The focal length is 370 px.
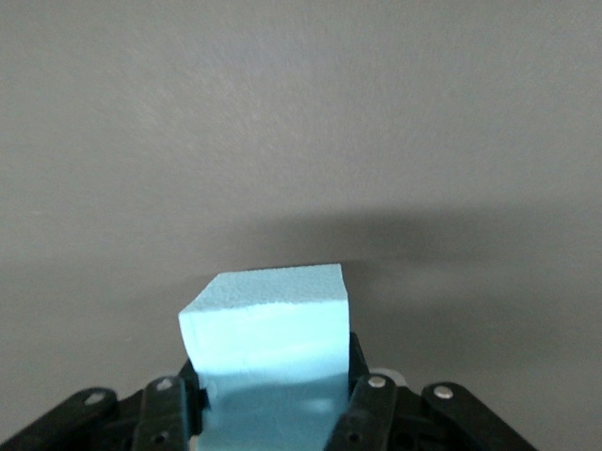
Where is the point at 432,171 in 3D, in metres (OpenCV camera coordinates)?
(0.066, -0.030, 0.188)

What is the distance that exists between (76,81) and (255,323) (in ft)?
0.53

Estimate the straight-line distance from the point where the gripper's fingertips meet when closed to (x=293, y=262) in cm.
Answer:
5.6

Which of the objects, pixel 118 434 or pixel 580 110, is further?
pixel 580 110

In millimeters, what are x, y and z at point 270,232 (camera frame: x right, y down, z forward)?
(-18, 2, 195)

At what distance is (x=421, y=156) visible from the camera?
7.35 inches

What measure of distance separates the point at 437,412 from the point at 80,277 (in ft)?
0.63

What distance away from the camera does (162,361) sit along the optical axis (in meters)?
0.21

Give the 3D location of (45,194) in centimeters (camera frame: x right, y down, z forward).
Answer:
(-14.0, -1.9, 19.6)

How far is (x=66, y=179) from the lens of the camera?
0.19 metres

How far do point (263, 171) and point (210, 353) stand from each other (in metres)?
0.10

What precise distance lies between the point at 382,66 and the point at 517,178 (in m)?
0.09

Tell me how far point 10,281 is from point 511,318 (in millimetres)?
279

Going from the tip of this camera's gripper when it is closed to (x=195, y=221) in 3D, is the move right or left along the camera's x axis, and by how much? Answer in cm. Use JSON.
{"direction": "left", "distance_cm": 4.8}

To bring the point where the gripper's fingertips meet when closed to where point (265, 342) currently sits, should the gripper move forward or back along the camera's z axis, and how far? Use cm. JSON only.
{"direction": "back", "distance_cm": 3.6}

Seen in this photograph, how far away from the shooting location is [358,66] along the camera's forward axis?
18.1 centimetres

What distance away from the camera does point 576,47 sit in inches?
6.97

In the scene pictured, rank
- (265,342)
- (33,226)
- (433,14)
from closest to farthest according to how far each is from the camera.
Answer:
1. (265,342)
2. (433,14)
3. (33,226)

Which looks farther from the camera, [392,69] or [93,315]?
[93,315]

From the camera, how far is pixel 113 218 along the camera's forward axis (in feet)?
0.65

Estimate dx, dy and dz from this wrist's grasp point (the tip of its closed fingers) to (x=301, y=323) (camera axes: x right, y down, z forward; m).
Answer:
(0.009, -0.029, -0.037)

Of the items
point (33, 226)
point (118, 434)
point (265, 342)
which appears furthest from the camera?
point (33, 226)

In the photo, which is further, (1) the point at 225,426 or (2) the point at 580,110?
(2) the point at 580,110

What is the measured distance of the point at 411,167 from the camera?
0.19 meters

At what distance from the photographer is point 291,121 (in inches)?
7.34

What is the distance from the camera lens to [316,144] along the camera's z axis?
188 millimetres

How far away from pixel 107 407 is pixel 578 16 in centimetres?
25.6
